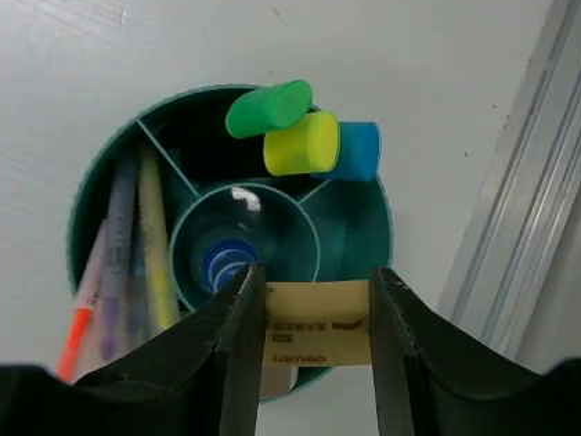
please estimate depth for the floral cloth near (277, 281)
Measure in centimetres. Not in this picture
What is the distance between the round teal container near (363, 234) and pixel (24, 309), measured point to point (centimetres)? 20.1
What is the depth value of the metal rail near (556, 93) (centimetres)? 40.1
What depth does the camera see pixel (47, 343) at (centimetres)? 32.8
